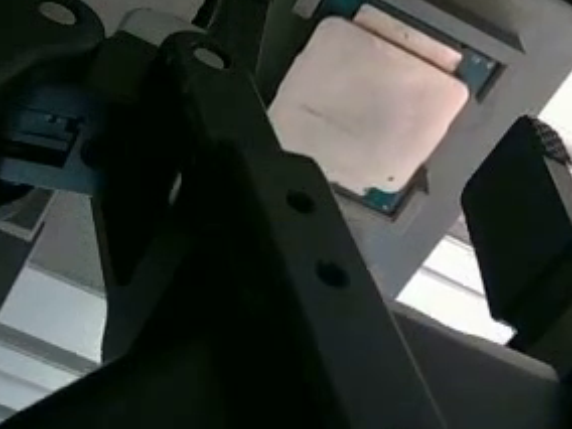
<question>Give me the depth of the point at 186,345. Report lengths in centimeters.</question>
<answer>8.1 centimeters.</answer>
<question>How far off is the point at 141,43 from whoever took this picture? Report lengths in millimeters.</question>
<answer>118 millimeters.</answer>
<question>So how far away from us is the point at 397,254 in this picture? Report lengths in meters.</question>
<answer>0.246 meters.</answer>
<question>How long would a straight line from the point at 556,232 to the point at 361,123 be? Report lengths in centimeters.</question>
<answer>8.3 centimeters.</answer>
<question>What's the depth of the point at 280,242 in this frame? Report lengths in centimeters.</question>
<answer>8.1 centimeters.</answer>
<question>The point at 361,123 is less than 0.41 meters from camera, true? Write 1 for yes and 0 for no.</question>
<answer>1</answer>
